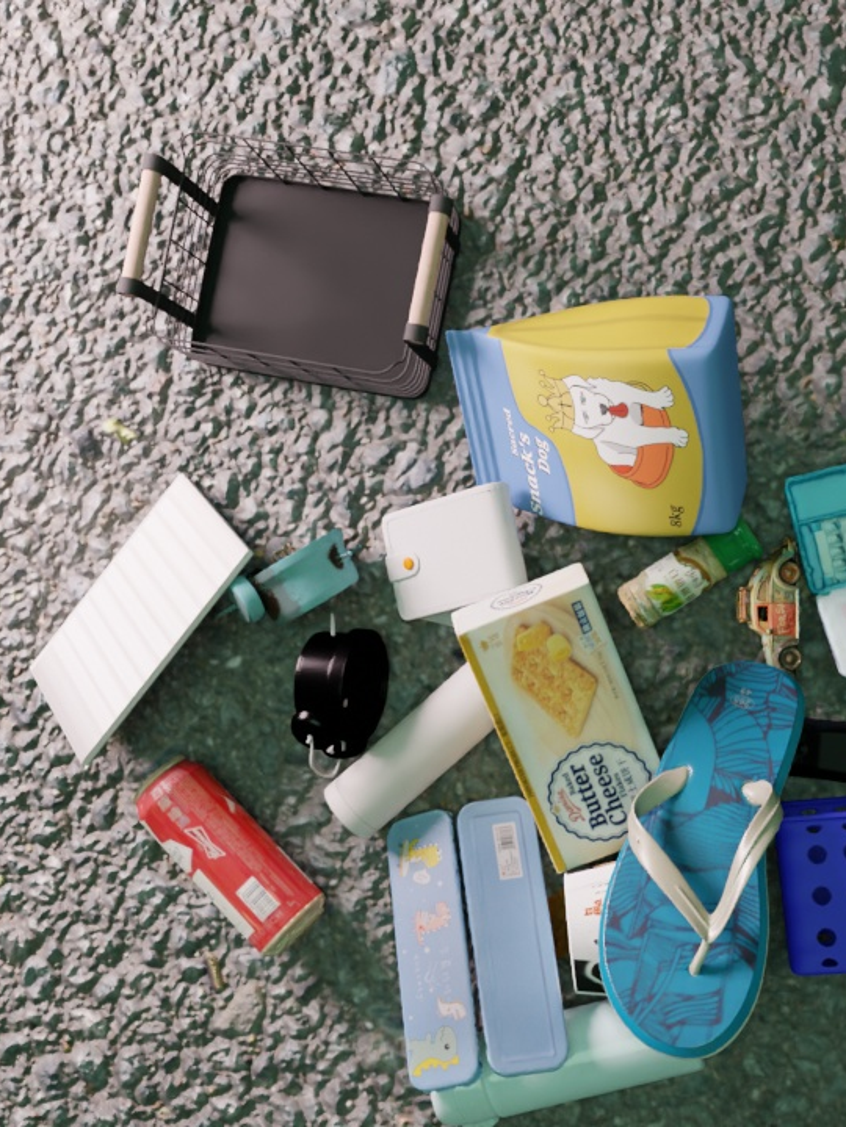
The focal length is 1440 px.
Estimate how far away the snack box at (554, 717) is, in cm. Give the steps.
Opposite edges: (511, 588), (616, 854)
Real span ≈ 21.1 cm
Span in pixels = √((616 − 511)² + (854 − 588)²) = 286 px
Depth = focal length × real span / span in pixels = 1440 × 21.1 / 286 = 106.2 cm
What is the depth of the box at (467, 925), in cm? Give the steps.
Opposite edges: (472, 802), (508, 1075)
Real span ≈ 20.8 cm
Span in pixels = √((508 − 472)² + (1075 − 802)²) = 275 px
Depth = focal length × real span / span in pixels = 1440 × 20.8 / 275 = 108.9 cm
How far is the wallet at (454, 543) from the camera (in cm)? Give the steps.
Opposite edges: (386, 573), (518, 534)
Real span ≈ 10.6 cm
Span in pixels = √((518 − 386)² + (573 − 534)²) = 138 px
Depth = focal length × real span / span in pixels = 1440 × 10.6 / 138 = 110.6 cm
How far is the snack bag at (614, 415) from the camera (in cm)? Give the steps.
Opposite edges: (463, 415), (743, 416)
Real span ≈ 20.6 cm
Span in pixels = √((743 − 463)² + (416 − 415)²) = 280 px
Depth = focal length × real span / span in pixels = 1440 × 20.6 / 280 = 105.9 cm
